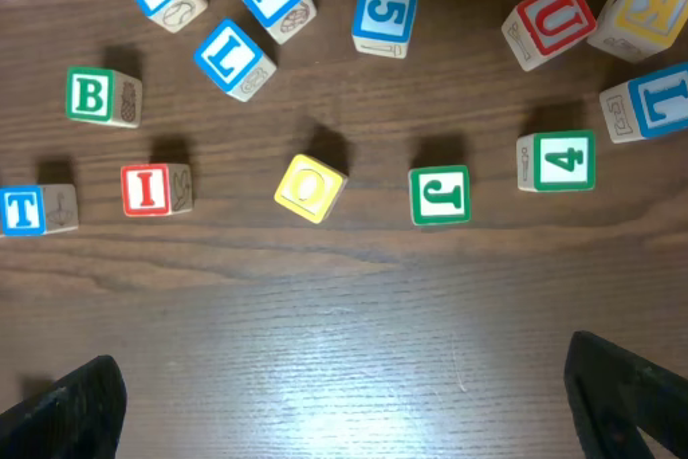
So in this shot, is the yellow-faced cube at pixel (313, 183) right or left of the green-faced cube at pixel (557, 159)?
=> left
Is the yellow-faced cube at pixel (313, 183) less than 5 cm wide? (yes/no)
=> yes
